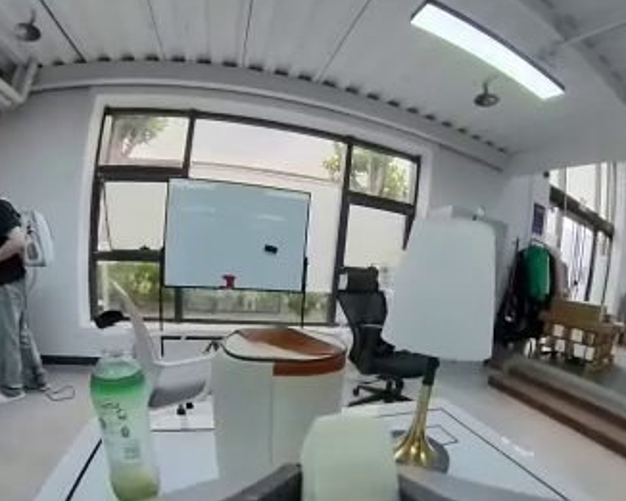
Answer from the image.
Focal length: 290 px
Q: What distance is the spot at pixel column 423, row 231 from the camera at?
A: 0.37 metres
Q: What distance is the spot at pixel column 425, row 377 from the camera at?
A: 0.38 metres
Q: What distance is the spot at pixel column 423, row 271 from the camera at?
A: 0.35 metres
Q: What distance is the spot at pixel column 72, row 285 from the camera at?
A: 2.33 metres
